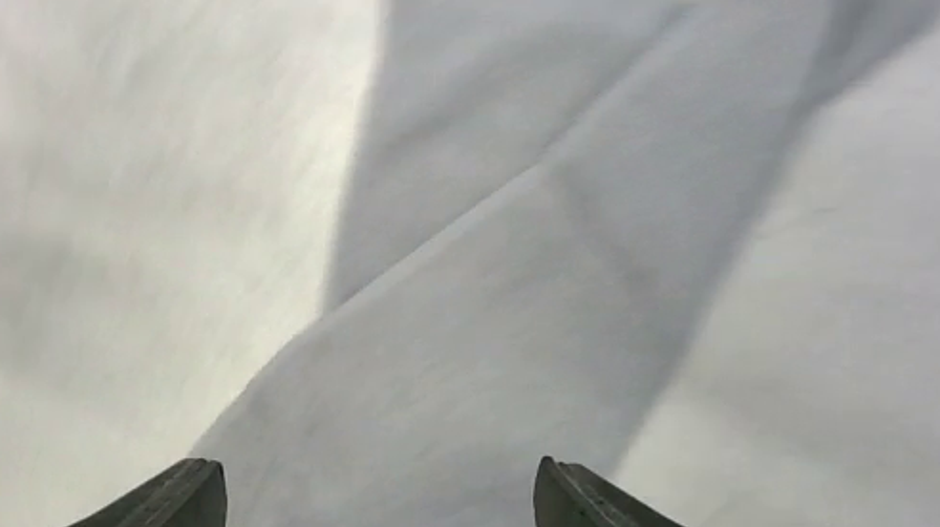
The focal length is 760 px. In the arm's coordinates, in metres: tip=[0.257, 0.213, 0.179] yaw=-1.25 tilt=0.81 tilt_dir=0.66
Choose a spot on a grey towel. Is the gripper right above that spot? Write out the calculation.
Grey towel: at (577, 146)
Where the gripper would land: (510, 372)
Gap right in the image ≈ 0.024 m
Gap up in the image ≈ 0.092 m
Image right, in the arm's axes = (cos(yaw), sin(yaw)) = (cos(-1.25), sin(-1.25)) = (0.315, -0.949)
Image up, in the arm's axes = (-sin(yaw), cos(yaw)) = (0.949, 0.315)
Move = gap right × image right + gap up × image up = 0.024 × (0.315, -0.949) + 0.092 × (0.949, 0.315) = (0.095, 0.006) m
Goal = tip + move = (0.257, 0.213) + (0.095, 0.006) = (0.352, 0.219) m
Distance to move = √(0.095² + 0.006²) = 0.095 m
Lined up (within 0.02 m)? 0.095 ≥ 0.02, so no
